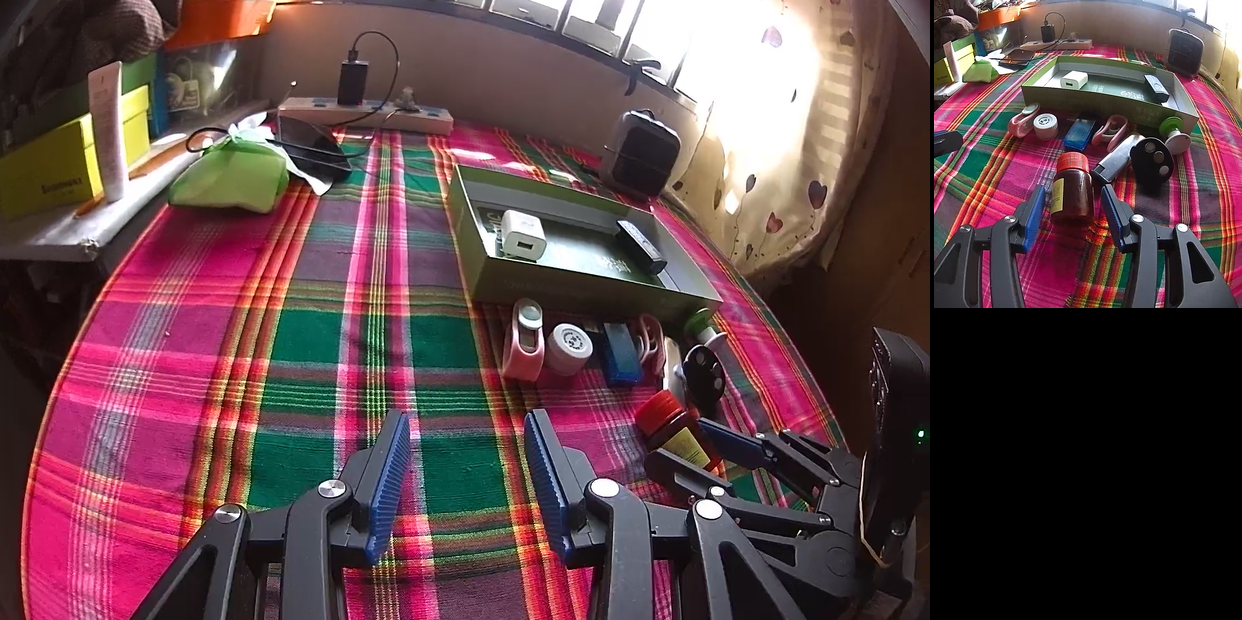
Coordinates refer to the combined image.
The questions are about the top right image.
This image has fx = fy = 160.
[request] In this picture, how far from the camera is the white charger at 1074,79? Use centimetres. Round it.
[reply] ~23 centimetres
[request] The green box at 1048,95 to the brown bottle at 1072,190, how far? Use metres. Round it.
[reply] ~0.14 metres
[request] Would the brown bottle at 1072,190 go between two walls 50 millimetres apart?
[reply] yes
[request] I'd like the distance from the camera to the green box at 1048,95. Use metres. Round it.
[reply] ~0.19 metres
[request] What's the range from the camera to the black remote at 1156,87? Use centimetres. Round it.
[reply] ~21 centimetres
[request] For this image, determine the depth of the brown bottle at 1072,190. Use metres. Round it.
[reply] ~0.10 metres
